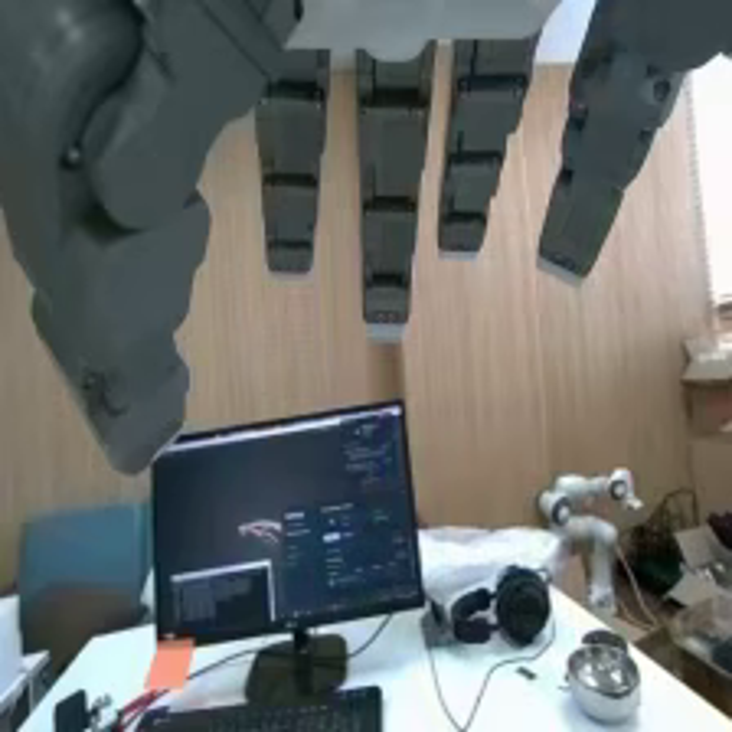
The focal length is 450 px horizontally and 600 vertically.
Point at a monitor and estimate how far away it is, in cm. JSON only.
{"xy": [295, 527], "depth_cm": 94.2}
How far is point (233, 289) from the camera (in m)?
2.641
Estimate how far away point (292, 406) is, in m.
2.656
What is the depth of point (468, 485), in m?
2.607
